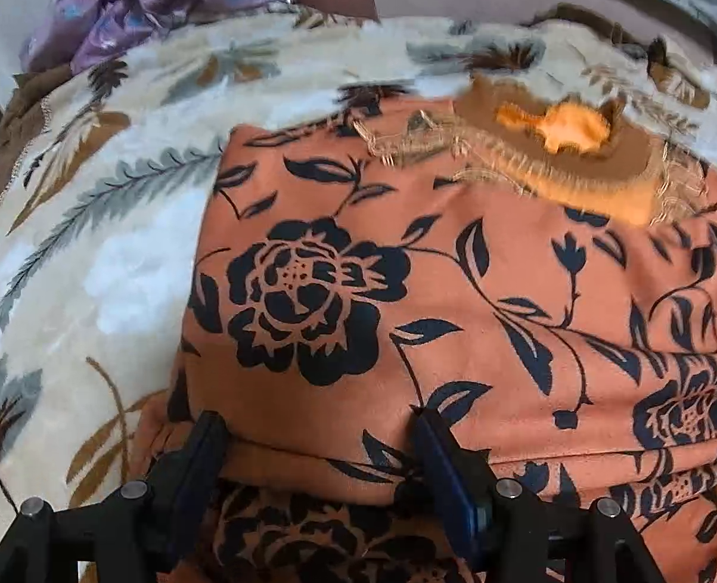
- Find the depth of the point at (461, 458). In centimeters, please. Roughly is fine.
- 9 cm
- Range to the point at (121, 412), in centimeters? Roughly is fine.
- 14 cm
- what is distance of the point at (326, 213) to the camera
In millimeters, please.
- 164 mm
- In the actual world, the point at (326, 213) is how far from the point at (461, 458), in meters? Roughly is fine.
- 0.12 m
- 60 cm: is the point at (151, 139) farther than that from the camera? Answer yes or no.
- no
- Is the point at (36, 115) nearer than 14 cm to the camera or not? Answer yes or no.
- no
